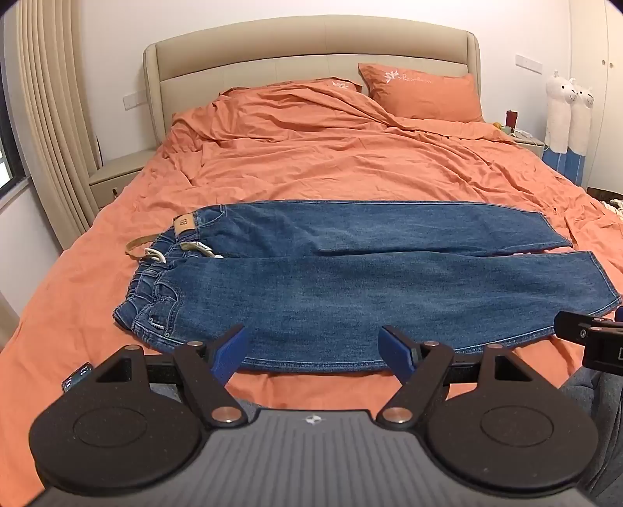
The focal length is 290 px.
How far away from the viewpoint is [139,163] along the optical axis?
1.314m

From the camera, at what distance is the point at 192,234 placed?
0.543 m

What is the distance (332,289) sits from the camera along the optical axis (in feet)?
1.401

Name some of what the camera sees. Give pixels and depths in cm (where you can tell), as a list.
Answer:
- white cord (156, 256)
- elastic waistband (150, 285): 40.7 cm
- orange-sheeted bed (312, 164): 78.1 cm
- tan belt (133, 245): 53.6 cm

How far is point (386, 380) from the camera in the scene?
33.1 centimetres

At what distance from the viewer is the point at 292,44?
120.1 centimetres

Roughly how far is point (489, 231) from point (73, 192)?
1760 mm

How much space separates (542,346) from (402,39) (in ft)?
5.369

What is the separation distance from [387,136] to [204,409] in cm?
107.1

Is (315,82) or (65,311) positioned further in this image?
(315,82)

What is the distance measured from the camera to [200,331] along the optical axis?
351 mm

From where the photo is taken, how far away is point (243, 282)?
428mm

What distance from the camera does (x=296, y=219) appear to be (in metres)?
0.603

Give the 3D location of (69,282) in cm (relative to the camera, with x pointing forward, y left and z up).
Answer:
(44.9, 50.8, -4.1)

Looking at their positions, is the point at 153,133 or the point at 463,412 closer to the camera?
the point at 463,412

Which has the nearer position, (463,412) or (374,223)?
(463,412)

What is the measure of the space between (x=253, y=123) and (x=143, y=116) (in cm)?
91.9

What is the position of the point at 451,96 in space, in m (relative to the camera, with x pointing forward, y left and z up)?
(1.194, -0.726, 0.863)
